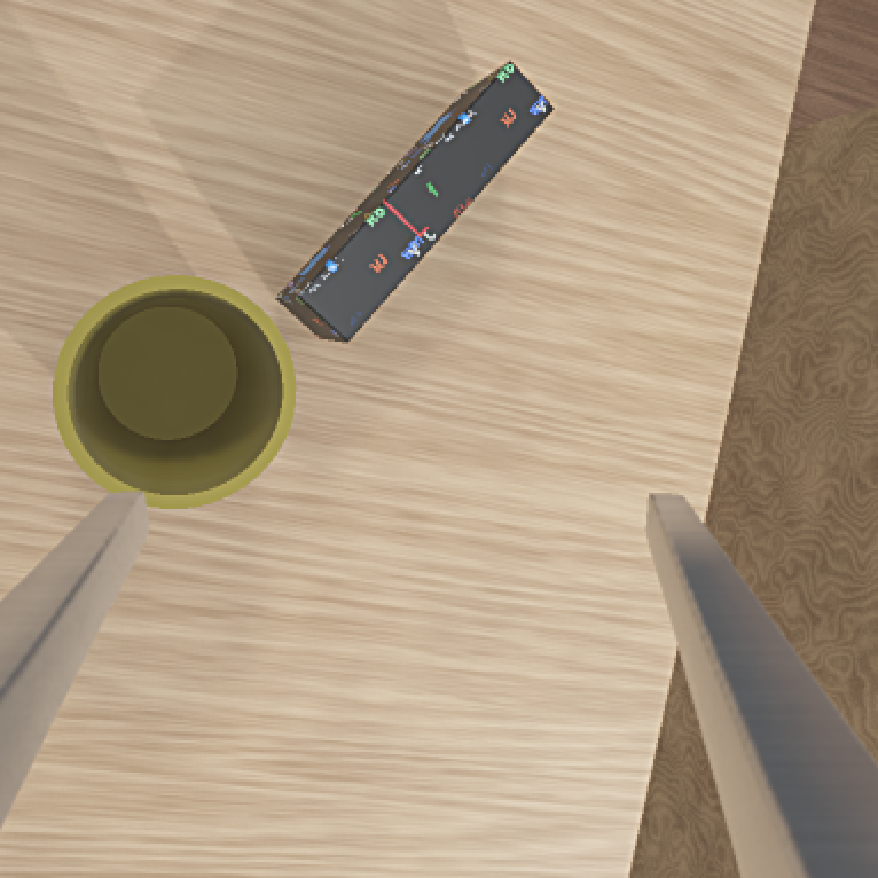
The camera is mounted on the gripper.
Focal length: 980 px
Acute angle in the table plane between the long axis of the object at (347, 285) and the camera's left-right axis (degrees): 48
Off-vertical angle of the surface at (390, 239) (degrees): 90
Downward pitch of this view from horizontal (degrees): 71
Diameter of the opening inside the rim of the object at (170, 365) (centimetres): 5.7
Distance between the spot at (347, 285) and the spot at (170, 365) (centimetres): 7.8
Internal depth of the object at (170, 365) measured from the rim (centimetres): 8.4
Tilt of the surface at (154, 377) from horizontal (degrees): 0
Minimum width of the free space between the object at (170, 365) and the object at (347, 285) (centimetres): 1.5
